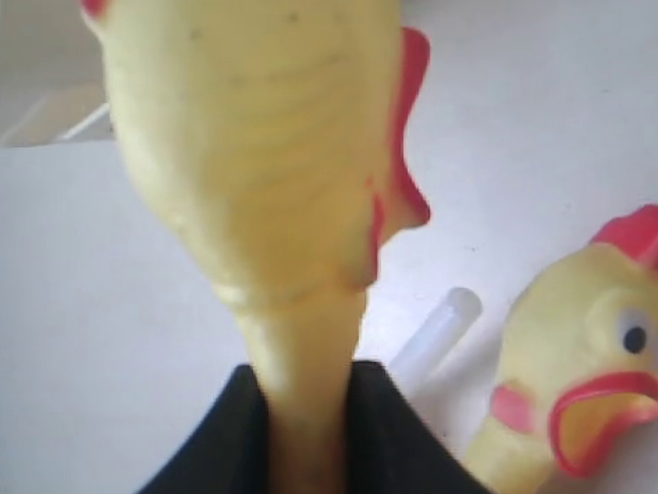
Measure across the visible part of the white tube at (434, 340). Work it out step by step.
True span ~ 1.4 cm
Edges: (420, 328), (449, 352)
Apparent span = sqrt((449 - 420)**2 + (352 - 328)**2) = 38 px
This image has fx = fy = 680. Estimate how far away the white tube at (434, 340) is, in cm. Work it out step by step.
Distance from the camera = focal length * true span / apparent span = 680 * 1.4 / 38 = 25.1 cm
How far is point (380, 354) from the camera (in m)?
0.293
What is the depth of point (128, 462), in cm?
51.2
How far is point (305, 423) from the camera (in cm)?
10.1
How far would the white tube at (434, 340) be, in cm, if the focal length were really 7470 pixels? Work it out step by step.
Distance from the camera = focal length * true span / apparent span = 7470 * 1.4 / 38 = 275.2 cm
